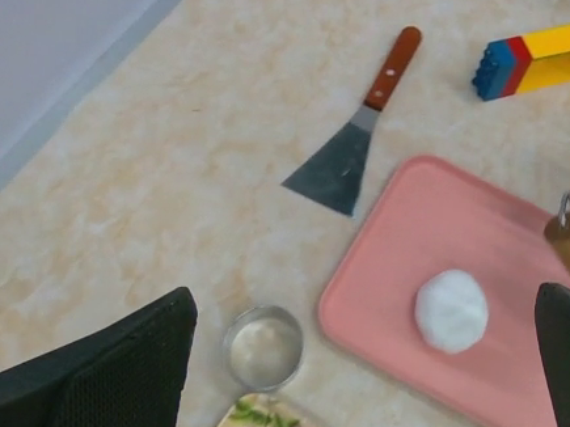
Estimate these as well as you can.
**Please report the distance between the lens and the spot at pixel (229,182).**
23.0 inches.

**Depth-wise, which is further back, the spot at pixel (549,354) or the spot at pixel (359,393)?**
The spot at pixel (359,393).

**What's the camera depth reading for the spot at pixel (4,291)?**
21.6 inches.

**What is the distance between the camera and the spot at pixel (510,135)?**
23.4 inches.

**I'd like to know the distance between the spot at pixel (536,387) and the spot at pixel (510,135).**
10.6 inches.

**Range to the spot at pixel (381,414)?**
19.2 inches.

**Tell me how far it is between the spot at pixel (4,291) and the spot at pixel (381,414).**
14.1 inches.

**What distance is the spot at pixel (536,387) from the camera at?**
19.1 inches.

